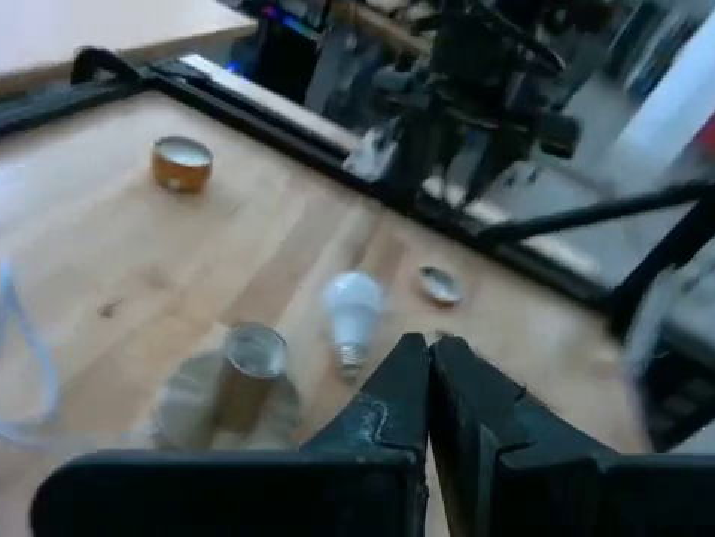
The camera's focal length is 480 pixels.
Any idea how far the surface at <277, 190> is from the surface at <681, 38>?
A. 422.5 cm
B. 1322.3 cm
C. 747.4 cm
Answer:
A
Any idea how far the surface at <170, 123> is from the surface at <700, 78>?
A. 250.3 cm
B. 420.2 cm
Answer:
B
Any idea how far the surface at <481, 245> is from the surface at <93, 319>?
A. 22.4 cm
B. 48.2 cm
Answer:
B
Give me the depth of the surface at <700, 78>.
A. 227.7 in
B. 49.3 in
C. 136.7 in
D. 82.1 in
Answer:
C
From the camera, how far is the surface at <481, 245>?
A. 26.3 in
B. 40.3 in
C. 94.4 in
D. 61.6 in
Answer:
A
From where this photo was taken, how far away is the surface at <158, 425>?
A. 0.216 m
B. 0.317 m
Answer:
B
